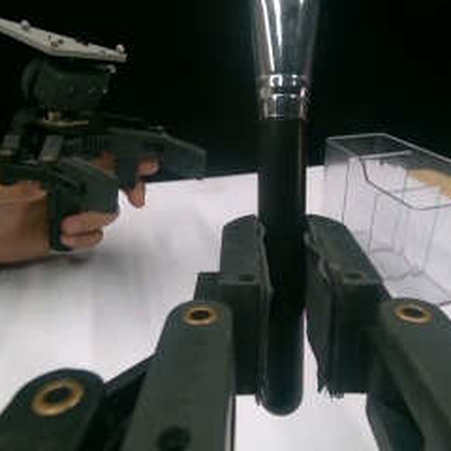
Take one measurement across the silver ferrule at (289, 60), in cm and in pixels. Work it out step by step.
True size ≈ 1.1 cm
Edges: (256, 60), (311, 60)
Size in the image = 311 - 256 = 55 px
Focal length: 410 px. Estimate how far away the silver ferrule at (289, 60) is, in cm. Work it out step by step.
Depth = focal length · true size / size in the image = 410 · 1.1 / 55 = 8.2 cm
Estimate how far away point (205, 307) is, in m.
0.069
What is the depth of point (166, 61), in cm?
73.4
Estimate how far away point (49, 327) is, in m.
0.285
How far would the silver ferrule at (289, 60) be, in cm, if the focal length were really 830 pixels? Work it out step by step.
Depth = focal length · true size / size in the image = 830 · 1.1 / 55 = 16.6 cm
